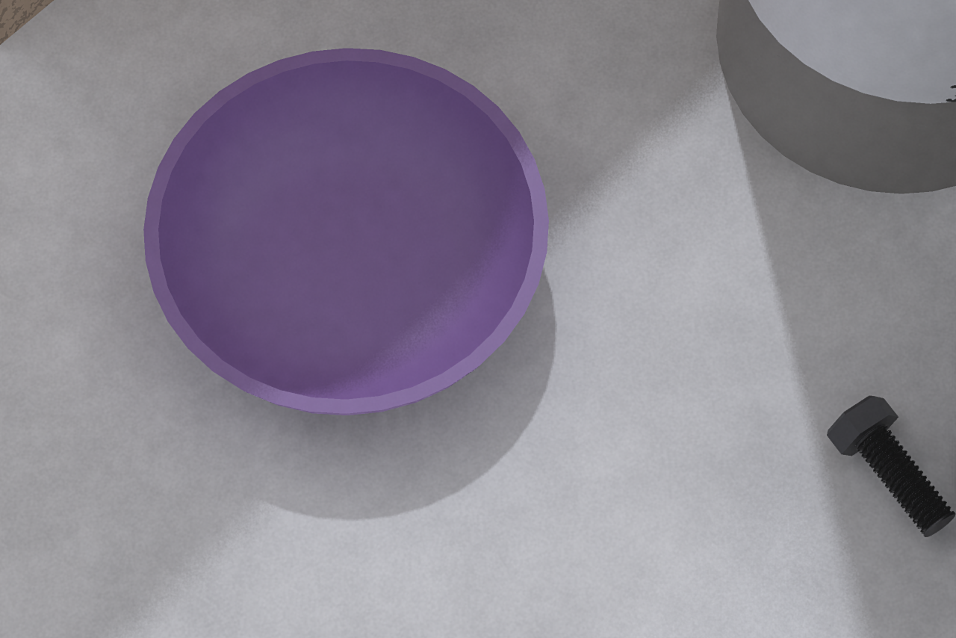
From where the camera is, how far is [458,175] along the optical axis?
53.4 cm

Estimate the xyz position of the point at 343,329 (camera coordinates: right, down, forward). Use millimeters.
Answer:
(-28, 2, 523)

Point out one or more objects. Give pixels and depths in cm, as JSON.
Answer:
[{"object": "bowl", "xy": [346, 231], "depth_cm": 53.2}]

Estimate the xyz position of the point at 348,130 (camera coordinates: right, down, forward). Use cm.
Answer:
(-2.7, -4.0, 53.9)

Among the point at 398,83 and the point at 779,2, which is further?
the point at 398,83

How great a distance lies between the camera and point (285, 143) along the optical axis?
0.537 metres

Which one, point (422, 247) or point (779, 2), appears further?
point (422, 247)

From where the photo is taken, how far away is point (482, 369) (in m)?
0.524

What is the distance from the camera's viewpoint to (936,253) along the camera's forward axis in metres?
0.533

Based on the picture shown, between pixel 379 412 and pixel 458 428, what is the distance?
0.023m

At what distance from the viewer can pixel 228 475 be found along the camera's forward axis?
51.5 centimetres

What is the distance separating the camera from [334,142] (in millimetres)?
539

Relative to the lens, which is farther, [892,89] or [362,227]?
[362,227]

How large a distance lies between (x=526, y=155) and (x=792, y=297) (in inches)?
2.48

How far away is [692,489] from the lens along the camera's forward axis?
513 millimetres

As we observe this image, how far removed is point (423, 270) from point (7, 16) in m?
0.108

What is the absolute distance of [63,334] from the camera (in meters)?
0.528

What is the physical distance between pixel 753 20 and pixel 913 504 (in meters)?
0.102
